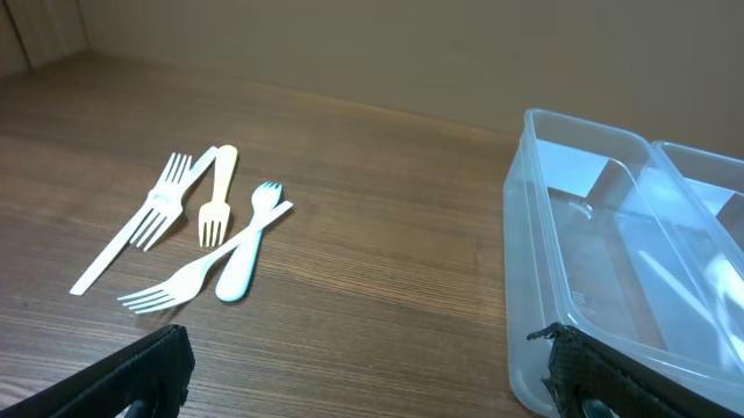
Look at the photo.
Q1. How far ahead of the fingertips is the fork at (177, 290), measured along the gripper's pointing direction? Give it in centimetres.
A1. 15.3

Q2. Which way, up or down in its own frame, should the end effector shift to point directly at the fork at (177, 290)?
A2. down

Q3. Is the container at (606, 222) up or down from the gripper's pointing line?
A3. down

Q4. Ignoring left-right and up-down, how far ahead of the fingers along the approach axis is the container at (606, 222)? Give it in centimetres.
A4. 31.8

